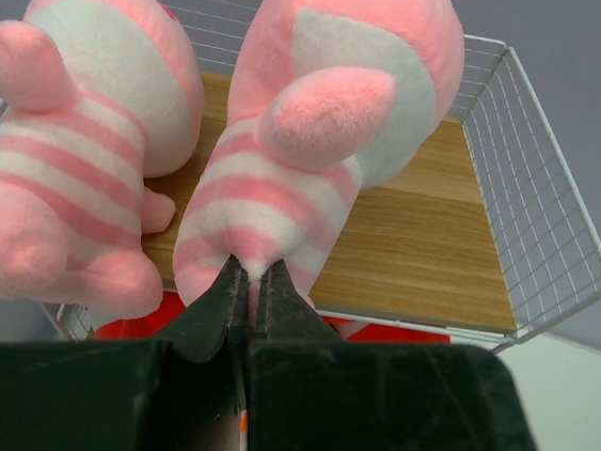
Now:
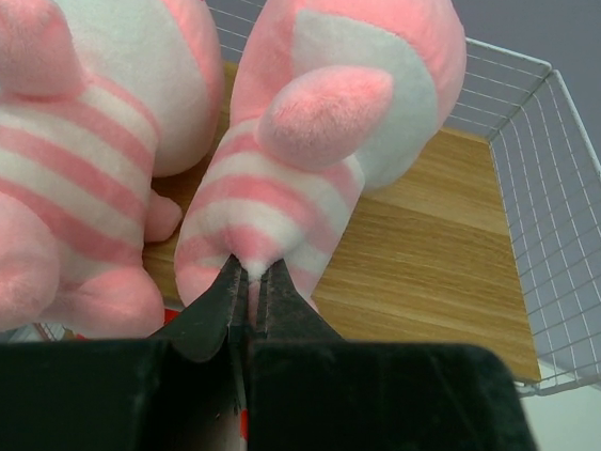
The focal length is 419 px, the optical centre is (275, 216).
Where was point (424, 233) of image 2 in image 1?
[400, 208]
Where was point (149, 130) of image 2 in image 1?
[136, 133]
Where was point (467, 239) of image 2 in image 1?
[441, 210]
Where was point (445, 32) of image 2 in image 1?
moved
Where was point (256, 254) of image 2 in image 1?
moved
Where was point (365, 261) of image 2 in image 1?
[345, 236]
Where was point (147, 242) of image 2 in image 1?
[145, 233]
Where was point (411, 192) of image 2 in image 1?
hidden
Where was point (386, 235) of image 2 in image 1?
[365, 212]
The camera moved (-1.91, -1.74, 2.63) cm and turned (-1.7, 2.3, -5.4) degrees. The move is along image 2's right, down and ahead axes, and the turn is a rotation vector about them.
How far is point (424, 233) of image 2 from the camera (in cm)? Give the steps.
Match in image 1: (400, 208)
Lens distortion: small
Corrected for the turn = (400, 208) rotated by (1.7, -2.3, 5.4) degrees = (383, 207)
Shift in x = 383 − 424 = -41 px
Pixels from centre = 383 − 275 = 108 px
Depth = (focal length × move right − pixels from centre × move ahead) ÷ shift = (419 × (-1.91) − 108 × 2.63) ÷ (-41) = (-800.29 − 284.04) ÷ (-41) = -1084.33 ÷ (-41) = 26.4 cm
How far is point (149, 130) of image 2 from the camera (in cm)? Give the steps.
Match in image 1: (136, 133)
Lens distortion: small
Corrected for the turn = (136, 133) rotated by (1.7, -2.3, 5.4) degrees = (125, 105)
Shift in y = 105 − 130 = -25 px
Pixels from centre = 105 − 216 = -111 px
Depth = (focal length × move down − pixels from centre × move ahead) ÷ shift = (419 × (-1.74) − (-111) × 2.63) ÷ (-25) = (-729.06 − (-291.93)) ÷ (-25) = -437.13 ÷ (-25) = 17.5 cm
